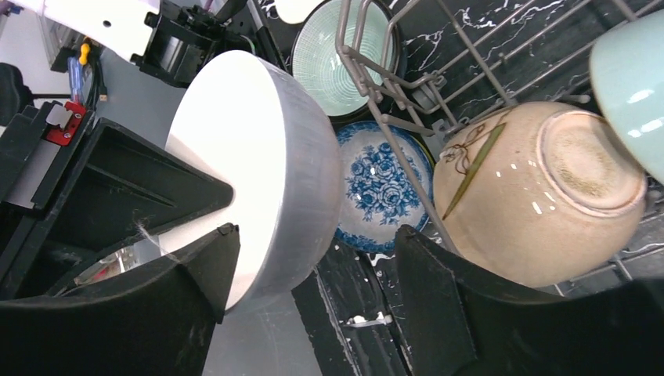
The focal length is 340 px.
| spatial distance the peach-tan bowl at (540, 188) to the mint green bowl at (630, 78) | 67 mm |
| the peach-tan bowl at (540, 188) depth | 166 mm |
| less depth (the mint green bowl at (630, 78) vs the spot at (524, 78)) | the mint green bowl at (630, 78) |
